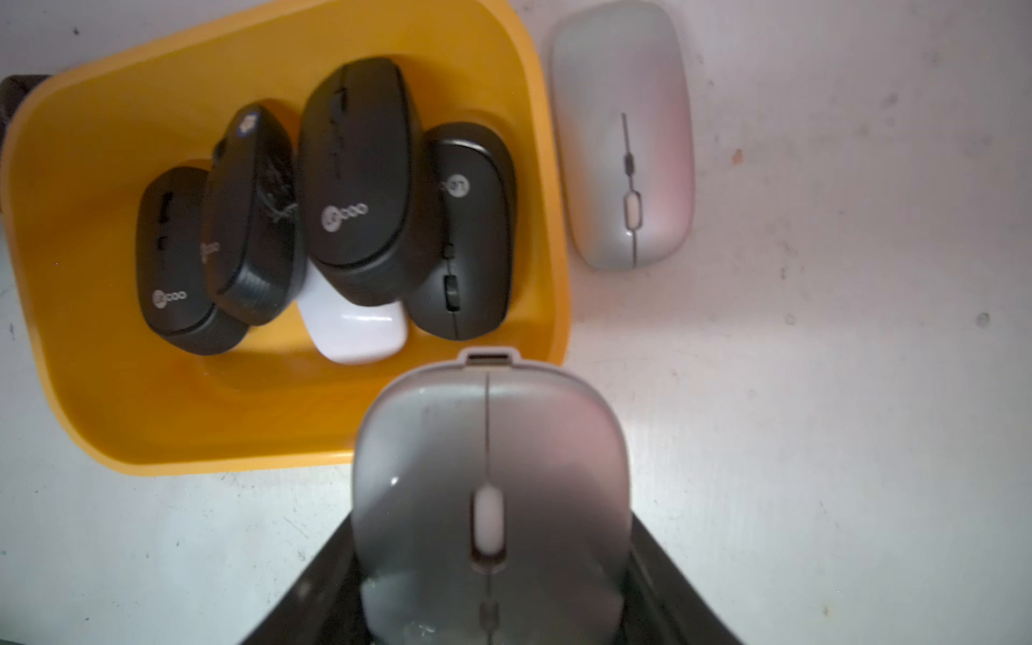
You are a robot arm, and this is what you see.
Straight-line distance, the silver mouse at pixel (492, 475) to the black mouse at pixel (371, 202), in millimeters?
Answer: approx 108 millimeters
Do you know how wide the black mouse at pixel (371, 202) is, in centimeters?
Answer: Probably around 5 centimeters.
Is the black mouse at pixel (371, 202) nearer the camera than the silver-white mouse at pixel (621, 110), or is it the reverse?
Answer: The black mouse, it seems.
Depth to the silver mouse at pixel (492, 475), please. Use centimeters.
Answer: That's 7 centimeters.
